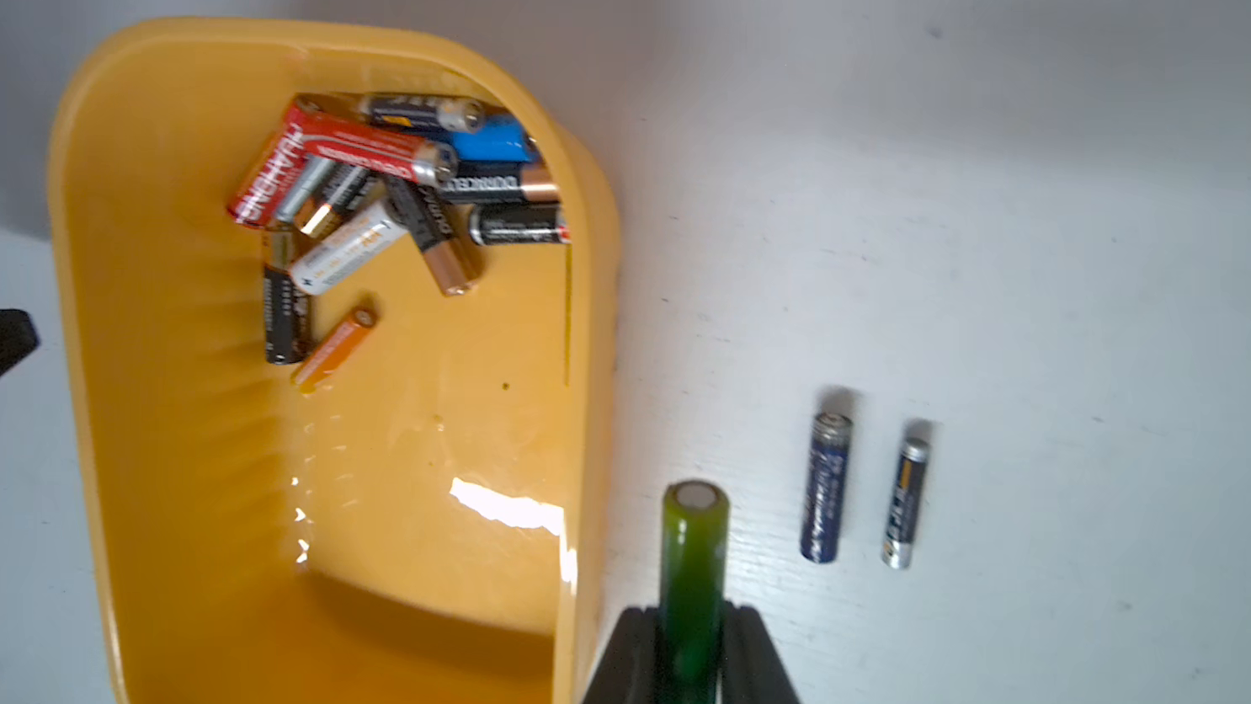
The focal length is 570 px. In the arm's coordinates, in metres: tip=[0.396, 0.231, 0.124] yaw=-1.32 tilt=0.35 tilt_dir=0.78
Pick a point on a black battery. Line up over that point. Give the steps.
Black battery: at (912, 451)
Spot straight below the gripper: (681, 636)
Offset right in the picture ≈ 0.058 m
Offset up in the picture ≈ -0.006 m (measured in the arm's xy plane; from this camera angle, the point appears above the landing spot)
Picture right, in the arm's axes = (cos(yaw), sin(yaw)) = (cos(-1.32), sin(-1.32)) = (0.248, -0.969)
Picture up, in the arm's axes = (-sin(yaw), cos(yaw)) = (0.969, 0.248)
Move = offset right × picture right + offset up × picture up = 0.058 × (0.248, -0.969) + (-0.006) × (0.969, 0.248) = (0.009, -0.058) m
New position = tip + move = (0.396, 0.231) + (0.009, -0.058) = (0.405, 0.173) m
Length of the move = √(0.009² + (-0.058)²) = 0.059 m
Already lined up (within 0.02 m)? 0.059 ≥ 0.02, so no
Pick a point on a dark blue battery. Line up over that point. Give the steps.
Dark blue battery: at (834, 430)
Spot straight below the gripper: (681, 636)
Offset right in the picture ≈ 0.032 m
Offset up in the picture ≈ 0.001 m
Picture right, in the arm's axes = (cos(yaw), sin(yaw)) = (cos(-1.32), sin(-1.32)) = (0.248, -0.969)
Picture up, in the arm's axes = (-sin(yaw), cos(yaw)) = (0.969, 0.248)
Move = offset right × picture right + offset up × picture up = 0.032 × (0.248, -0.969) + 0.001 × (0.969, 0.248) = (0.009, -0.031) m
New position = tip + move = (0.396, 0.231) + (0.009, -0.031) = (0.405, 0.200) m
Length of the move = √(0.009² + (-0.031)²) = 0.032 m
Already lined up (within 0.02 m)? 0.032 ≥ 0.02, so no
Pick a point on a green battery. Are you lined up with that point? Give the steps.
Green battery: at (694, 500)
Spot straight below the gripper: (681, 636)
Offset right in the picture ≈ 0.003 m
Offset up in the picture ≈ 0.028 m
Picture right, in the arm's axes = (cos(yaw), sin(yaw)) = (cos(-1.32), sin(-1.32)) = (0.248, -0.969)
Picture up, in the arm's axes = (-sin(yaw), cos(yaw)) = (0.969, 0.248)
Move = offset right × picture right + offset up × picture up = 0.003 × (0.248, -0.969) + 0.028 × (0.969, 0.248) = (0.028, 0.004) m
New position = tip + move = (0.396, 0.231) + (0.028, 0.004) = (0.424, 0.235) m
Length of the move = √(0.028² + 0.004²) = 0.028 m
Lined up (within 0.02 m)? 0.028 ≥ 0.02, so no
